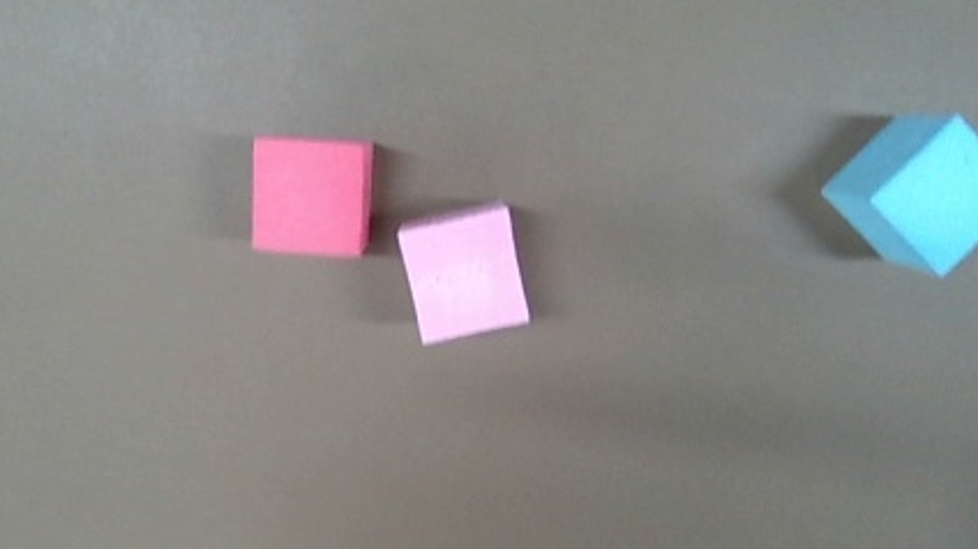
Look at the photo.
### How wide must the gripper open to fit around the pink block seen at x=460, y=257, in cm? Roughly is fine.
6

### What's the camera depth reading for the pink block seen at x=460, y=257, in cm? Roughly is fine.
48

